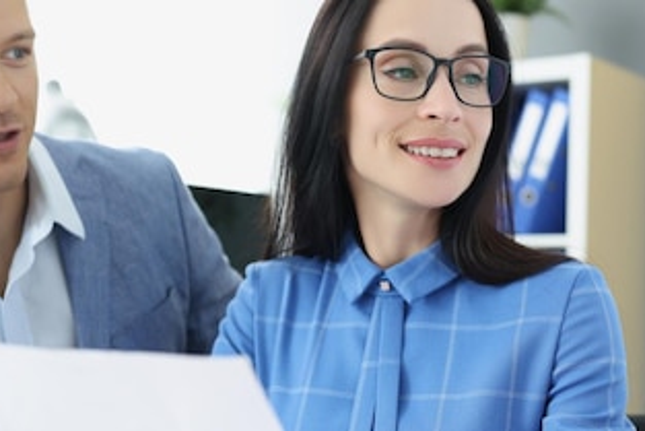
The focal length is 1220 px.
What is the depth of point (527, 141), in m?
2.680
